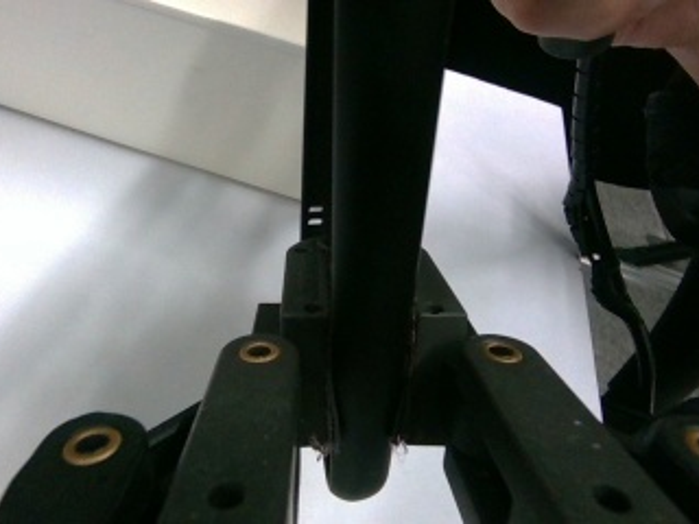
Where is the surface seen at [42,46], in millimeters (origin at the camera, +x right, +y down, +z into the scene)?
(-157, -110, 228)

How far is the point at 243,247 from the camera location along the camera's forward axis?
24.5cm

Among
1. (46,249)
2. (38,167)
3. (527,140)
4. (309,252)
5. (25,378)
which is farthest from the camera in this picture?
(527,140)

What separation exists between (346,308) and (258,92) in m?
0.18

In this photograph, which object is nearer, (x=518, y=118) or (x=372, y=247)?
(x=372, y=247)

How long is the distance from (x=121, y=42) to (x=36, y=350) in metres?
0.15

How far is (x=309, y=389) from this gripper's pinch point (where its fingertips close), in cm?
3.5

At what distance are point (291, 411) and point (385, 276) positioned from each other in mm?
24

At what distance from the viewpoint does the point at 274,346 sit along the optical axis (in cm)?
7.4

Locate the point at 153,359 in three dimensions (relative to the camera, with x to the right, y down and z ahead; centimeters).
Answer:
(-8.3, 4.1, 19.4)

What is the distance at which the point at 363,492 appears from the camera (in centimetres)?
9.1

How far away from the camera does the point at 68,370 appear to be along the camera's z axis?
0.18 meters

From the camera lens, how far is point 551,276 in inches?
11.20

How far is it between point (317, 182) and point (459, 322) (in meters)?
0.07

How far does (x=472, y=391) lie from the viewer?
0.07 metres

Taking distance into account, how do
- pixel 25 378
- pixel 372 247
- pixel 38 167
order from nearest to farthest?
pixel 372 247 → pixel 25 378 → pixel 38 167

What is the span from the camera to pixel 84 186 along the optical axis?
0.808 feet

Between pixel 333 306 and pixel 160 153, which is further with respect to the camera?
pixel 160 153

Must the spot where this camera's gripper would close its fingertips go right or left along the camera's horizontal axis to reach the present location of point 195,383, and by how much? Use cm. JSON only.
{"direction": "left", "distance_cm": 6.3}

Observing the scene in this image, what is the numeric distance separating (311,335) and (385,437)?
23 mm

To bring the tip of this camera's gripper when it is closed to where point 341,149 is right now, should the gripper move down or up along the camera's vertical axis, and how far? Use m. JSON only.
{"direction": "up", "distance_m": 0.023}

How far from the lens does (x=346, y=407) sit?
0.271ft

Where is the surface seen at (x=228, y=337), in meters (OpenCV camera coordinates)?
(-0.055, 0.034, 0.209)

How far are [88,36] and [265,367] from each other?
226 millimetres

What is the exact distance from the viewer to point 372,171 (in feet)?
0.21

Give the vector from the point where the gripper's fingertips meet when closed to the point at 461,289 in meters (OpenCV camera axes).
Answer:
(0.060, 0.007, 0.148)

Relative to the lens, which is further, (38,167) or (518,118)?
(518,118)
